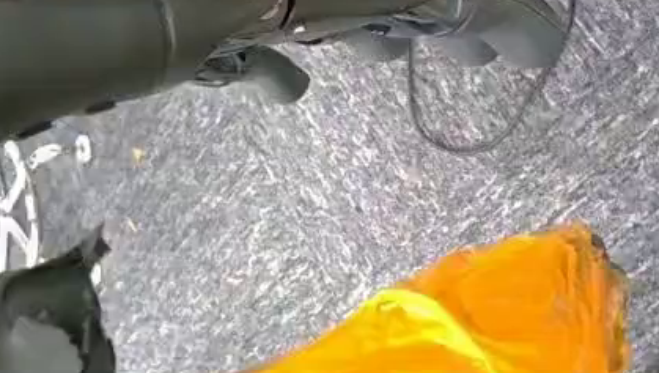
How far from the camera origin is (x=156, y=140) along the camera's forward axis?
3.378 ft

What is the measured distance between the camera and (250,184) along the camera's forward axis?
0.899 meters

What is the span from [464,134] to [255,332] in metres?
0.413

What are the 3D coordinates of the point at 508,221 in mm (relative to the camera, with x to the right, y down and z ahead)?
(178, 34, 653)

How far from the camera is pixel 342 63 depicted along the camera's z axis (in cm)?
78.7

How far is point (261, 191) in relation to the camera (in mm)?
887

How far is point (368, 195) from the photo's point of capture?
77.0 cm

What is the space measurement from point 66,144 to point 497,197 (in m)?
0.820

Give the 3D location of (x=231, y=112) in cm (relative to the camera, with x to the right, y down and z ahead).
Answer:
(-12.6, -9.7, 91.7)

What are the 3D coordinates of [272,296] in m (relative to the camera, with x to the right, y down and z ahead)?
(-0.072, 0.144, 0.885)

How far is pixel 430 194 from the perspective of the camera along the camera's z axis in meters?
0.714

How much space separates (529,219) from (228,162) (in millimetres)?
439

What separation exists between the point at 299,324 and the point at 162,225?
0.298m

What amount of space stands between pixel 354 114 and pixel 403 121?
69 mm

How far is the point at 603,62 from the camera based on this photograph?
22.95 inches

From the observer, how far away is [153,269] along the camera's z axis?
41.46 inches

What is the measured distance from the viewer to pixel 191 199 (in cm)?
98.4

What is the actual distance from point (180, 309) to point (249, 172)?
259 mm
